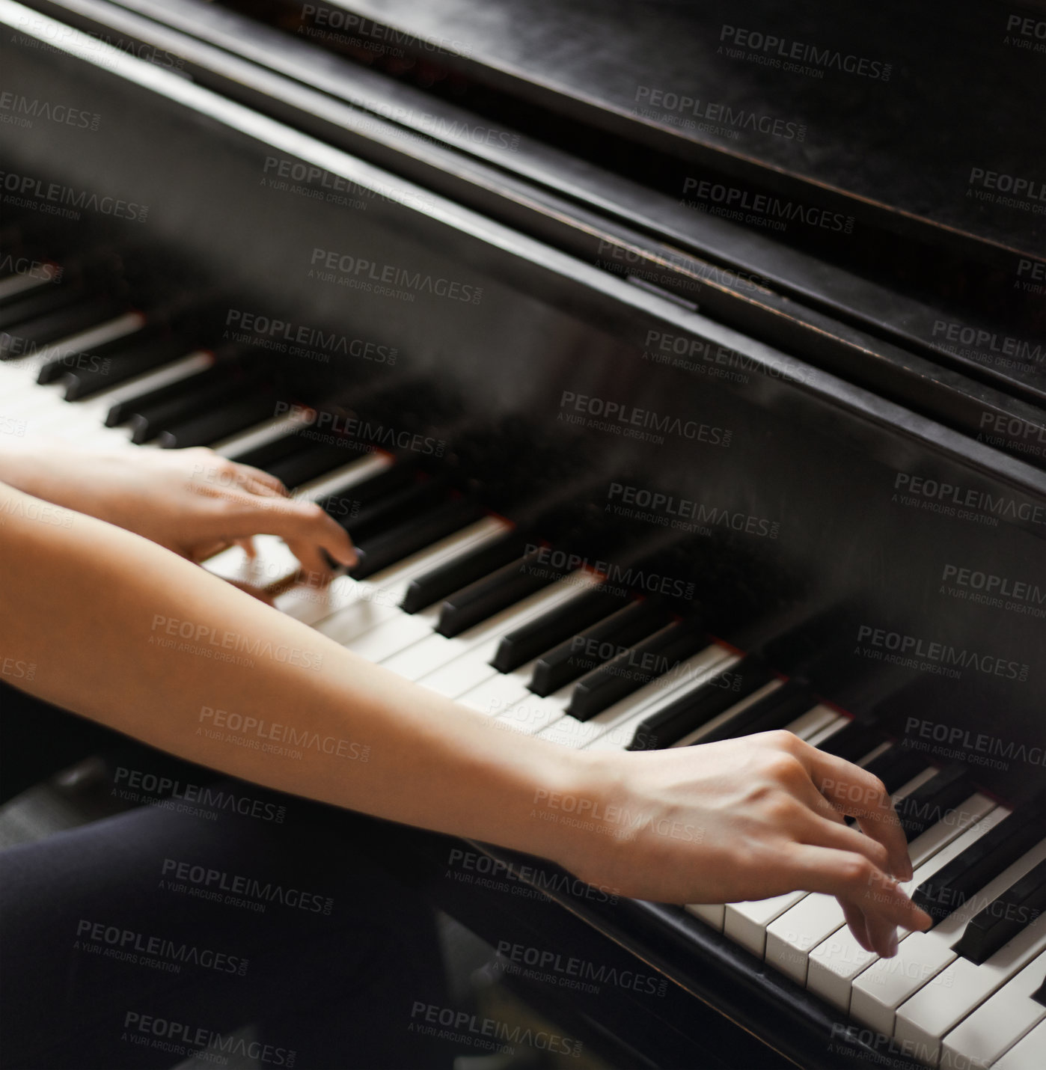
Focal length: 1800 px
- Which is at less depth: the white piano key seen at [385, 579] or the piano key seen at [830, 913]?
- The piano key.
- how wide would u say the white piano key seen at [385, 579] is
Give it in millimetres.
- 27 mm.
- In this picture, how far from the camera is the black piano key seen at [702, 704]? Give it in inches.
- 35 in.
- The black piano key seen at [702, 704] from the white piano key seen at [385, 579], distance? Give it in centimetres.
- 19 cm.
